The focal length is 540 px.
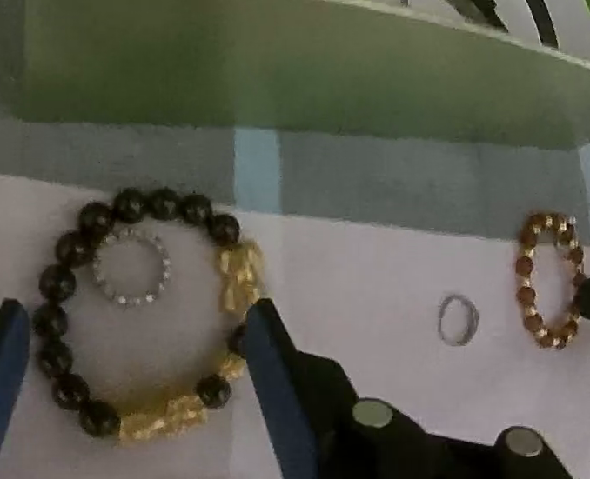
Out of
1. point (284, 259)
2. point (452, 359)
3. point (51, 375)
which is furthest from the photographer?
point (452, 359)

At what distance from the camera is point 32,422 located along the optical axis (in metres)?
0.121

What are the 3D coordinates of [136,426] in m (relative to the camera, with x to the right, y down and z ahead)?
(-0.039, 0.050, 0.130)

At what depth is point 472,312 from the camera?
0.202m

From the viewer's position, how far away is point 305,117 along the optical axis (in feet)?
0.539

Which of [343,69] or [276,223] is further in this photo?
[276,223]

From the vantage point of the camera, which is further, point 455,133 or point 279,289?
point 455,133

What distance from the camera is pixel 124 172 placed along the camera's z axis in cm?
14.4

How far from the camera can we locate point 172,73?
0.121 metres

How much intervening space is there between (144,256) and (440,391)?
0.389 feet

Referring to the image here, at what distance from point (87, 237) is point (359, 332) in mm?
92

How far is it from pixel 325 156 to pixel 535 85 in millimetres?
77

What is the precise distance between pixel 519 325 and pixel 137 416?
163 mm

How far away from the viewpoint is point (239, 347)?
151 mm

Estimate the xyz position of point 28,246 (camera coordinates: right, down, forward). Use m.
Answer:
(-0.069, 0.003, 0.128)

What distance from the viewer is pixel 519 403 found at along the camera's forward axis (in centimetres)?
21.1

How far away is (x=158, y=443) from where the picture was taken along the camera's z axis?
13.7 cm

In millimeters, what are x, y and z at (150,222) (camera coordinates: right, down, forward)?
(-40, -5, 146)

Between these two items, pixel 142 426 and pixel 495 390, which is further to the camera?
pixel 495 390

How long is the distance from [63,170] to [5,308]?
4.8cm

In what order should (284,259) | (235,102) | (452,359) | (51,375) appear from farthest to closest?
(452,359), (284,259), (235,102), (51,375)

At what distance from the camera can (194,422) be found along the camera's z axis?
0.457 feet
